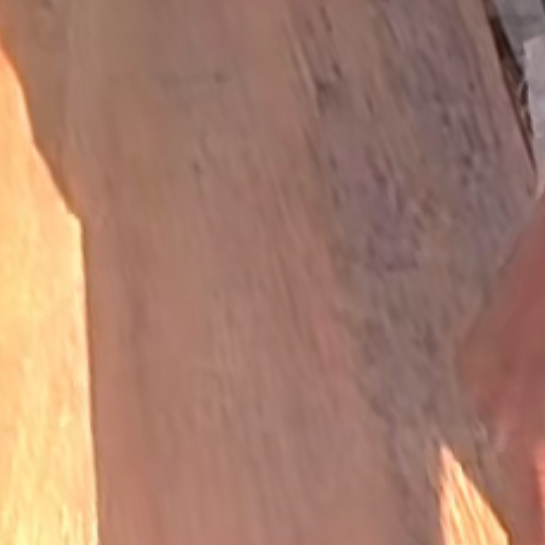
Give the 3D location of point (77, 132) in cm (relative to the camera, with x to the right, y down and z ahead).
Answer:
(-12.1, -8.7, 87.9)

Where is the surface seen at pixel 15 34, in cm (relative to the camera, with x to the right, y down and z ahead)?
(-16.5, -15.3, 90.5)

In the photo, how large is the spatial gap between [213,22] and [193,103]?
0.239ft

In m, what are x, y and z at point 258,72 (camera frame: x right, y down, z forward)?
(-0.009, -0.130, 0.919)

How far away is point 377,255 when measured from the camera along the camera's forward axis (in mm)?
822

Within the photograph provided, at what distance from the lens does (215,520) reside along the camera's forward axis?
2.358ft

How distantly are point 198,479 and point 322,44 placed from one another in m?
0.335

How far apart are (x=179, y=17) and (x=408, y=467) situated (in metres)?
0.359

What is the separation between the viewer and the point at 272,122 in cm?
89.4

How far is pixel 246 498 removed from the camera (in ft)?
2.390

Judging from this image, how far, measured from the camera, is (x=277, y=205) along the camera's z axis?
848mm

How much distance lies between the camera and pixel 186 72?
913 mm

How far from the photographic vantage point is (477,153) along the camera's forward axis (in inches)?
34.42

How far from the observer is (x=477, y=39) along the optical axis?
0.934 m

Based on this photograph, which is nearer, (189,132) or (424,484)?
(424,484)

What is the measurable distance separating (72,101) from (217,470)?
27.6 cm

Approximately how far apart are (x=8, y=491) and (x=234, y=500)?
11.3cm

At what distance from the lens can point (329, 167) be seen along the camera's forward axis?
87.0cm

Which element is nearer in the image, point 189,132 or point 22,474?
point 22,474

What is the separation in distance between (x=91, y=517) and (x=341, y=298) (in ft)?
0.605
